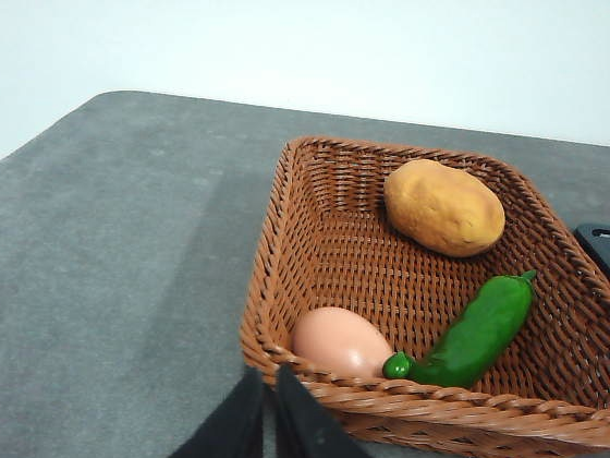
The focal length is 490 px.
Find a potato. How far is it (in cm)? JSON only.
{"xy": [446, 206], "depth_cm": 35.0}
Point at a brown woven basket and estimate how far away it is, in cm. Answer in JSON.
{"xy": [272, 251], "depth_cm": 27.1}
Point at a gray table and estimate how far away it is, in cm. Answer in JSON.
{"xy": [77, 274], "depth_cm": 34.2}
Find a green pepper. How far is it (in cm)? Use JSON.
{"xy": [474, 333], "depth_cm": 26.8}
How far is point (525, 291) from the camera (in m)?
0.30
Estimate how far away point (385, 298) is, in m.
0.33
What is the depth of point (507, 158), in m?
0.62
